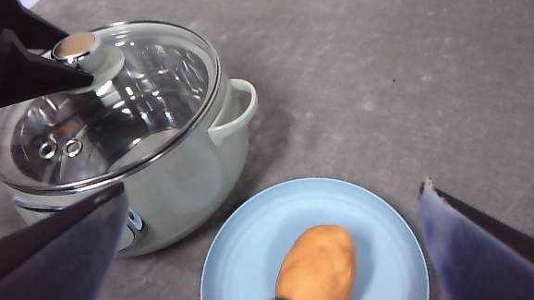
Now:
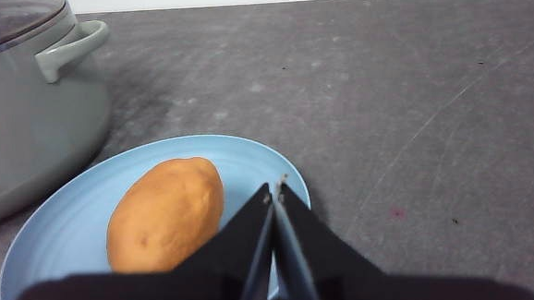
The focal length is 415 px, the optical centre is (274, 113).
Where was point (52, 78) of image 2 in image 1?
[218, 145]
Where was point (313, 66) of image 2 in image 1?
[424, 80]
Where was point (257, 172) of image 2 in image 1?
[376, 220]
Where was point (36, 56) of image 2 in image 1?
[208, 130]
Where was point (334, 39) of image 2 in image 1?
[446, 41]
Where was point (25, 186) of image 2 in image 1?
[200, 220]
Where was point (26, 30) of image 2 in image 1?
[200, 113]
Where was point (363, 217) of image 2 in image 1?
hidden
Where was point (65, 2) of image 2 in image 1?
[217, 61]
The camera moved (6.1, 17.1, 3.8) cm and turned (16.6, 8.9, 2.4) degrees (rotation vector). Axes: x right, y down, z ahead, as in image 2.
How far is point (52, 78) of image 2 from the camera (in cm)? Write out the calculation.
Match in image 1: (218, 145)
Lens distortion: small
Corrected for the turn = (218, 145) rotated by (-16.6, -8.9, -2.4) degrees = (148, 280)
Parallax in y = 280 − 78 = 202 px
Pixels from centre = 280 − 113 = 167 px
Depth = (focal length × move down − pixels from centre × move ahead) / parallax = (415 × 17.1 − 167 × 3.8) / 202 = (7096.5 − 634.6) / 202 = 6461.9 / 202 = 32.0 cm
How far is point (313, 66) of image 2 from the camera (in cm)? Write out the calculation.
Match in image 1: (424, 80)
Lens distortion: small
Corrected for the turn = (424, 80) rotated by (-16.6, -8.9, -2.4) degrees = (357, 196)
Parallax in y = 196 − 66 = 130 px
Pixels from centre = 196 − 113 = 83 px
Depth = (focal length × move down − pixels from centre × move ahead) / parallax = (415 × 17.1 − 83 × 3.8) / 130 = (7096.5 − 315.4) / 130 = 6781.1 / 130 = 52.2 cm
